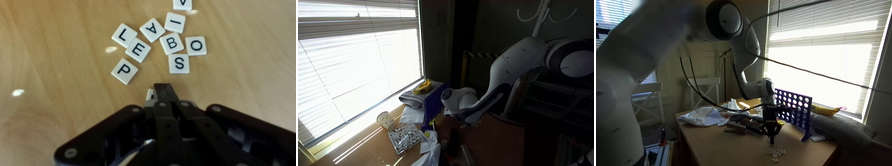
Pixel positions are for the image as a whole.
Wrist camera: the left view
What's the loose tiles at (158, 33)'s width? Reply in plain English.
To grasp the loose tiles at (158, 33), the gripper must open about 0.020 metres.

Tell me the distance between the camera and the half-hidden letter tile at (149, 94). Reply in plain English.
The half-hidden letter tile at (149, 94) sits 0.179 metres from the camera.

